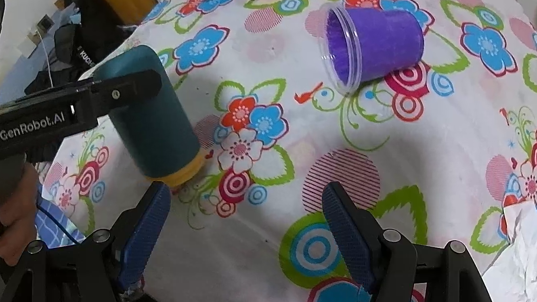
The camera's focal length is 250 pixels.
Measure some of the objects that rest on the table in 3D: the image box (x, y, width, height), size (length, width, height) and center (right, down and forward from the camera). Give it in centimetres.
purple plastic cup: [319, 6, 105, 89], [8.4, 8.4, 7.4], [8.9, -9.6, 18.5] cm

